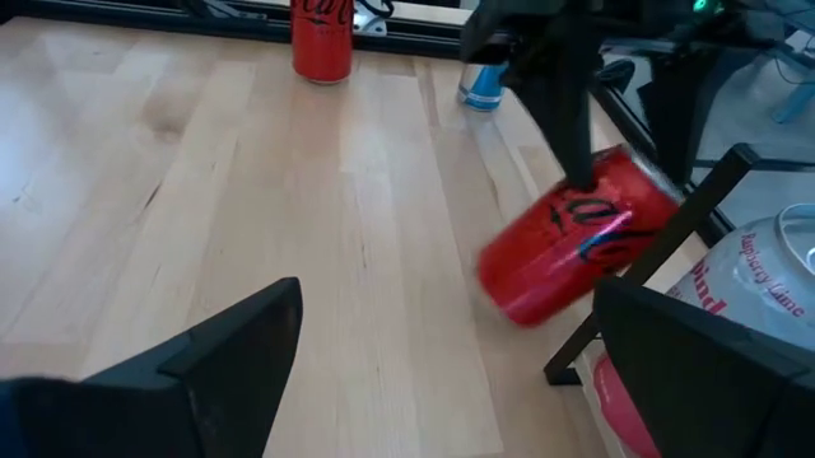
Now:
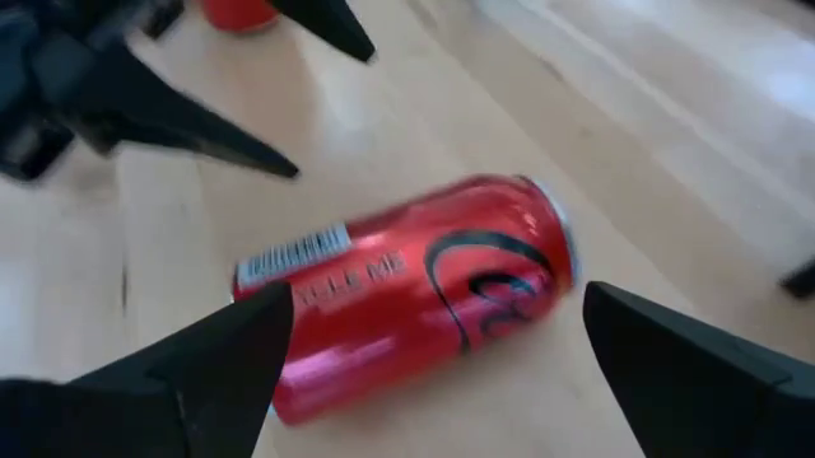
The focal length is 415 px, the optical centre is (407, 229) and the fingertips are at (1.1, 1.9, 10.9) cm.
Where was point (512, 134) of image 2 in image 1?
[442, 217]
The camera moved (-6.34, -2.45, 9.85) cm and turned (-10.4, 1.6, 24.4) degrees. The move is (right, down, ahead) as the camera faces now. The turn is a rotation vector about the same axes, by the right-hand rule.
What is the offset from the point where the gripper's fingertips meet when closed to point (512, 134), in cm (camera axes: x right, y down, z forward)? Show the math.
Same point in image 1: (442, 217)
Lens distortion: small
Without the rotation = (442, 217) rotated by (10.4, -1.6, -24.4) degrees = (407, 131)
Parallax in x = 407 - 512 = -105 px
Pixels from centre = 407 - 407 = 0 px
Depth = (focal length × move right - pixels from centre × move ahead) / parallax = (415 × (-6.34) - 0 × 9.85) / (-105) = (-2631.1 - 0) / (-105) = -2631.1 / (-105) = 25.1 cm
Right of the camera = (x - centre x) × depth / focal length = (512 - 407) × 25.1 / 415 = 6.4 cm
Down from the camera = (y - centre y) × depth / focal length = (134 - 229) × 25.1 / 415 = -5.7 cm
From the fingertips = (right, down, depth) - fingertips = (6.4, -5.7, 25.1) - (1.1, 1.9, 10.9) = (5.3, -7.6, 14.2) cm
Between the fingers? no
